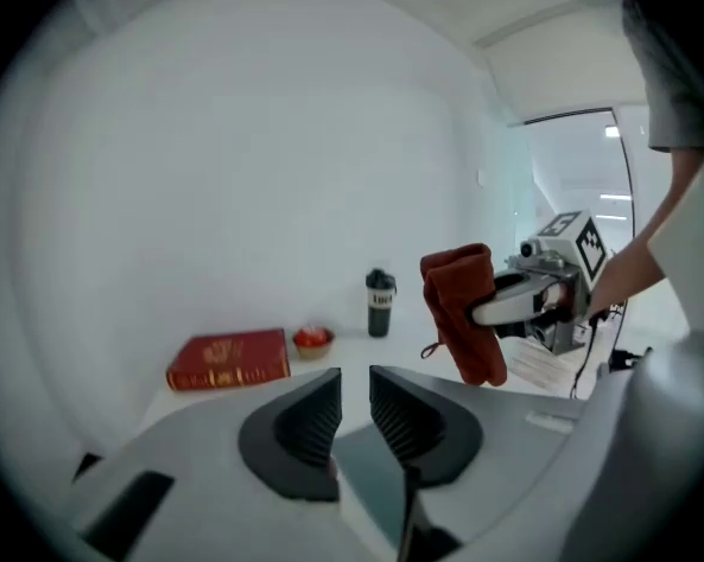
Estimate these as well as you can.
Operator: the camera and the point at column 298, row 186 less than 35cm apart? Write 1 for yes and 0 for no.
Robot: 0
Operator: I want to know how far the point at column 249, row 187 is from the camera. Answer in cm.
Robot: 40.1
Operator: Guess how far the point at column 432, row 267 is from the lens. Answer in cm.
Robot: 17.1
